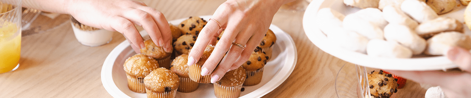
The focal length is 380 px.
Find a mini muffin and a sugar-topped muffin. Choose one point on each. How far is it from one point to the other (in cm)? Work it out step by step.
Mini muffin: pixel (254, 67), depth ~ 45.1 cm
Sugar-topped muffin: pixel (183, 74), depth ~ 44.0 cm
Gap across the image ~ 8.4 cm
Depth gap = 45.1 - 44.0 = 1.1 cm
Distance = sqrt(gap across the image**2 + depth gap**2) = sqrt(8.4**2 + 1.1**2) = 8.5 cm
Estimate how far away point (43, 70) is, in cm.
48.1
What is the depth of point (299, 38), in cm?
55.7
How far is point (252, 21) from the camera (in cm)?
42.3
